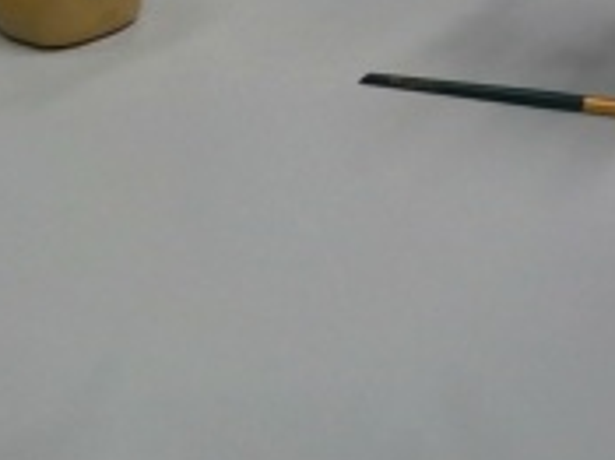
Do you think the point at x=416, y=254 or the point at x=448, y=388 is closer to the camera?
point at x=448, y=388
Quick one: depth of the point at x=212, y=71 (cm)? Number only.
37.5
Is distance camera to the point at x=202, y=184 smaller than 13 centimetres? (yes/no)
no
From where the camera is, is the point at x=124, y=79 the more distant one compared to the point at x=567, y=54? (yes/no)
no
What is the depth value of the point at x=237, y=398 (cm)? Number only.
21.7
